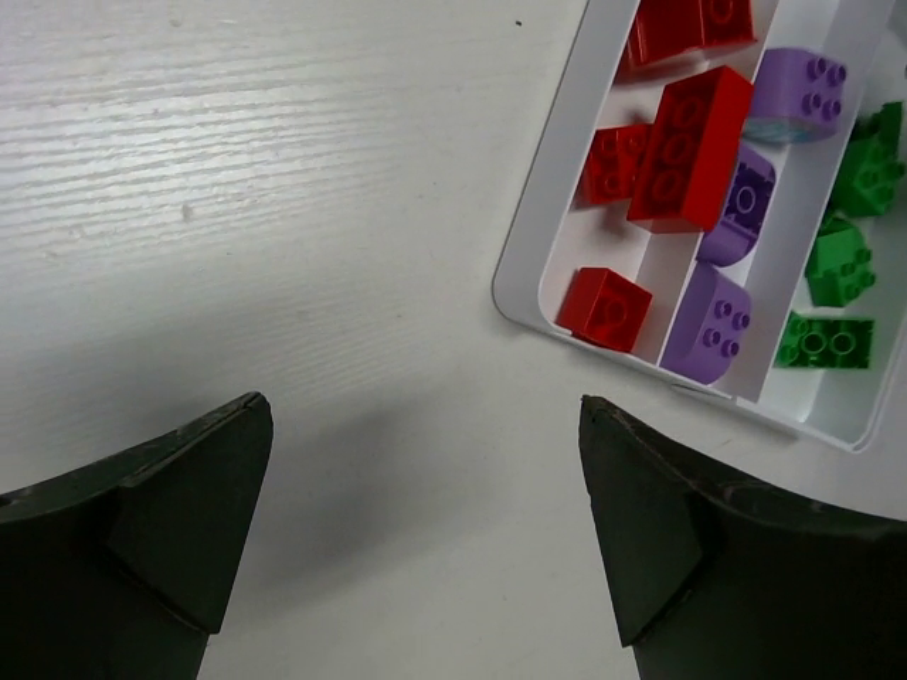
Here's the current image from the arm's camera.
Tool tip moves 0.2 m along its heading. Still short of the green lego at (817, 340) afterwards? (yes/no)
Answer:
no
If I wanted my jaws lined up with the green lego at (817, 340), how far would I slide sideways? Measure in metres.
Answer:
Should be 0.232 m right.
